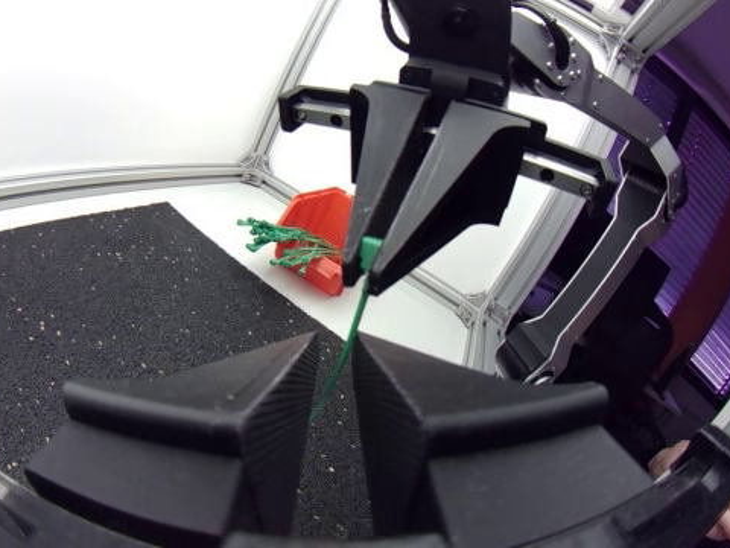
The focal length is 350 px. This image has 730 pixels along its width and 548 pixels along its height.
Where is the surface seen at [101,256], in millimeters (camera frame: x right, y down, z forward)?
(-338, -16, 350)

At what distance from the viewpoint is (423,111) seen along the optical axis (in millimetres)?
120

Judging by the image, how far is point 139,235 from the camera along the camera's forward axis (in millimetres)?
430

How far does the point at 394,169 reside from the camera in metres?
0.100

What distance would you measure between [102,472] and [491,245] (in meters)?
0.797

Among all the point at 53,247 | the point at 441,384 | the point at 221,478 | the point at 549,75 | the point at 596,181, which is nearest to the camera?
the point at 221,478

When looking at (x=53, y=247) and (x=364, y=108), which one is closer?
(x=364, y=108)

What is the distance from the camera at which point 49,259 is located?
28.7cm

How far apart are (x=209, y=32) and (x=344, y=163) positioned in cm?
45.1

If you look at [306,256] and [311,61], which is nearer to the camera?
[306,256]

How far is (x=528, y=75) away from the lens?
0.184 meters

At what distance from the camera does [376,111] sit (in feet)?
0.372

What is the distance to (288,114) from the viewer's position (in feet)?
0.508

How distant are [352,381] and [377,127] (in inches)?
13.95

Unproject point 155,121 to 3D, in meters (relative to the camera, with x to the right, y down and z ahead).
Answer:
(-0.411, -0.299, 0.542)

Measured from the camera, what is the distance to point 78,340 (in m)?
0.245

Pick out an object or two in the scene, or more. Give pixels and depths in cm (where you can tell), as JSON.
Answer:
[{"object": "tie", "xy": [352, 338]}, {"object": "mat", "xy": [43, 305], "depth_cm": 24.1}, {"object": "box", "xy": [323, 242]}]

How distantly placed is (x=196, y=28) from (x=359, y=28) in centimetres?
41.3
